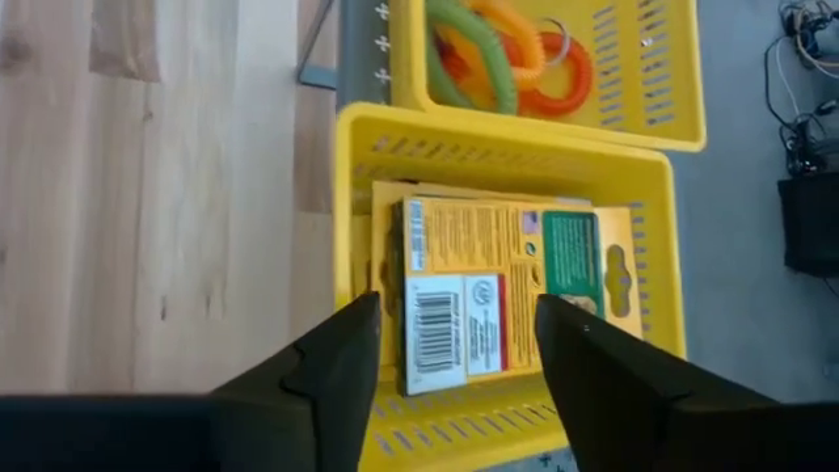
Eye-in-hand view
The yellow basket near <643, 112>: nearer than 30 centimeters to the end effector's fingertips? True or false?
true
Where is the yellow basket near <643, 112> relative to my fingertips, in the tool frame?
right: 10.4 centimeters; up: 4.0 centimeters; forward: 13.1 centimeters
